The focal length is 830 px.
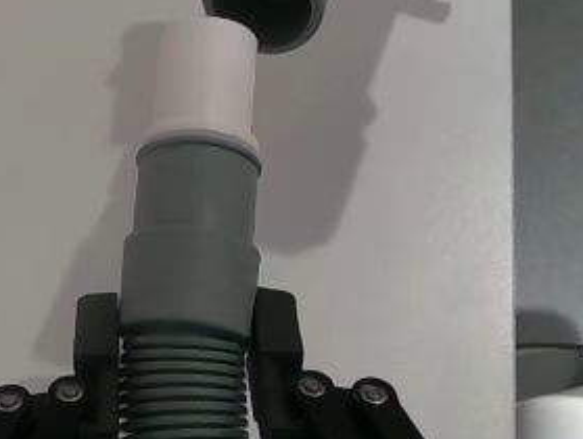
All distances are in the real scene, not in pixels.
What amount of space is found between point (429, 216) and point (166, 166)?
158 mm

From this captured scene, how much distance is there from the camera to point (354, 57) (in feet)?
1.068

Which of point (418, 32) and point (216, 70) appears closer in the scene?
point (216, 70)

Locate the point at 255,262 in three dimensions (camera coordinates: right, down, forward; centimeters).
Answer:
(-0.7, 0.9, 16.5)

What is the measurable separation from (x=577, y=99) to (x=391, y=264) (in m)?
1.334

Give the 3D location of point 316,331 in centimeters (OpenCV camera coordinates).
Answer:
(0.8, 3.8, 28.7)

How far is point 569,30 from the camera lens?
1.601 m

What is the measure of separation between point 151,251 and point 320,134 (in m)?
0.163

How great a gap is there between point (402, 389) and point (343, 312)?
0.105ft

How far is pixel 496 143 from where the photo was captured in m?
0.313

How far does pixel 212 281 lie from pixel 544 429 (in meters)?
0.705

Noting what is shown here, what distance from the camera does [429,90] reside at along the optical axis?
0.321 metres

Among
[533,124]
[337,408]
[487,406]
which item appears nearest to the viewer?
[337,408]

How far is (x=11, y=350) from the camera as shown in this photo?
0.266 meters

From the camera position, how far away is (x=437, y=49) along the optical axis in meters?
0.328

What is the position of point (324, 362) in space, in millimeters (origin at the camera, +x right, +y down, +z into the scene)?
(11, 48, 283)

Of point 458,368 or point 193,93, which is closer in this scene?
point 193,93

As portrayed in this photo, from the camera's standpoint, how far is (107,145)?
12.25 inches

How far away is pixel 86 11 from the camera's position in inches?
13.42

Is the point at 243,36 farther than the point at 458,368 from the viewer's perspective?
No

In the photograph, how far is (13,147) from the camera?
11.99 inches

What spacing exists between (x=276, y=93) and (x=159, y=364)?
183 millimetres

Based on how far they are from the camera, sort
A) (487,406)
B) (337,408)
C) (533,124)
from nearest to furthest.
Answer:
(337,408) → (487,406) → (533,124)
